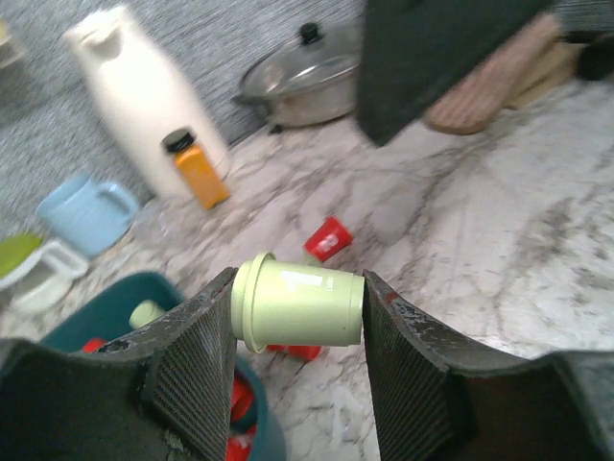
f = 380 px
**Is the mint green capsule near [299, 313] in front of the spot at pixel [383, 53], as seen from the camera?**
No.

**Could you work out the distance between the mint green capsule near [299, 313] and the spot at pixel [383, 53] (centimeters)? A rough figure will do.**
8 centimeters.

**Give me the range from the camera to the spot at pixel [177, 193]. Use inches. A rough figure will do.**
21 inches.

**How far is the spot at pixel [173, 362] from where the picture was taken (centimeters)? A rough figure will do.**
7 centimeters.

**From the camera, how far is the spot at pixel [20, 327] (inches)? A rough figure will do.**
19 inches.

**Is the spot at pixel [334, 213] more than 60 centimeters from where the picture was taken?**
No.

